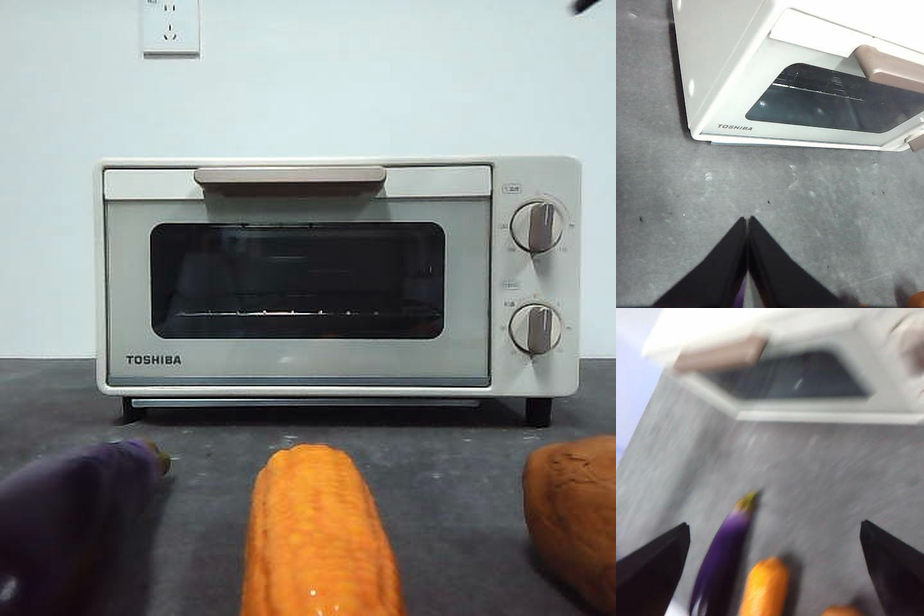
1. how should the end effector move to reach the oven seen at (729, 70), relative to itself
I need it in cm. Roughly is fine.
left: 2 cm; up: 5 cm; forward: 14 cm
